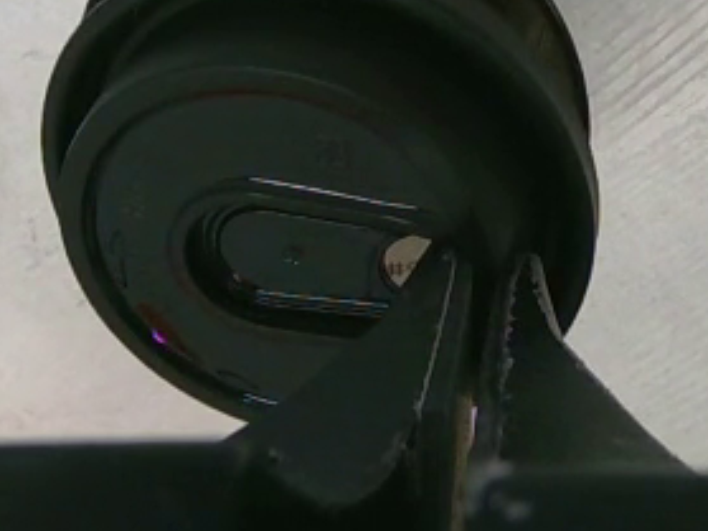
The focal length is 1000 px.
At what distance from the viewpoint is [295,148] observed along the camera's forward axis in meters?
0.138

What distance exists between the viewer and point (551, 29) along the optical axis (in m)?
0.159

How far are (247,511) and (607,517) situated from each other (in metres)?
0.014

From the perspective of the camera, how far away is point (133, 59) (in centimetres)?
14.2

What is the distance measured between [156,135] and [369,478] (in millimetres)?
85

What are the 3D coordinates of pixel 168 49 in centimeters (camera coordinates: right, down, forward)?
(-2.5, -2.9, 13.7)

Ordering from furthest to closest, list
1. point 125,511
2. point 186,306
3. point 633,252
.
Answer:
point 633,252
point 186,306
point 125,511

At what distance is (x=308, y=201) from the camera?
0.143m

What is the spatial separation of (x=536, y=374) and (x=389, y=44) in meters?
0.058

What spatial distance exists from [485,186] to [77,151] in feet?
0.188

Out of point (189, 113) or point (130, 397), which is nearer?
point (189, 113)

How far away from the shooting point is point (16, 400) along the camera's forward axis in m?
0.353

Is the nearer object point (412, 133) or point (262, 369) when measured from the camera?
point (412, 133)

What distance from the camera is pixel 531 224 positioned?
14.7cm

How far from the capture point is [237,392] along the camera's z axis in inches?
6.78

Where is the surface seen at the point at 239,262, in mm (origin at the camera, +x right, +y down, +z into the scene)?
(-17, -1, 158)

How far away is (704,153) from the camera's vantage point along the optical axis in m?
0.253

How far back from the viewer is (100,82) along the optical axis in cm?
15.2

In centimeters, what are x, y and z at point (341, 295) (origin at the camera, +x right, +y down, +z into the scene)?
(-0.2, 0.4, 15.8)

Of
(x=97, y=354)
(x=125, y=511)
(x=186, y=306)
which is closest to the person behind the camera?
(x=125, y=511)

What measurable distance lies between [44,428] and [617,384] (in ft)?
0.622

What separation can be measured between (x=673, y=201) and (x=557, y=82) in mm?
134

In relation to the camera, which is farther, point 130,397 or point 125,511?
point 130,397
